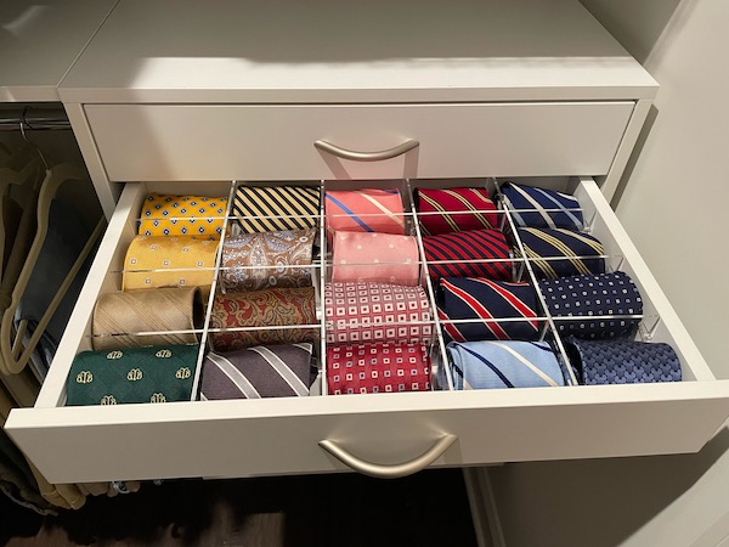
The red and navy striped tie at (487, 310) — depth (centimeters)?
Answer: About 73.7 cm.
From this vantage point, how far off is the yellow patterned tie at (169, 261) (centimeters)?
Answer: About 77.1 cm.
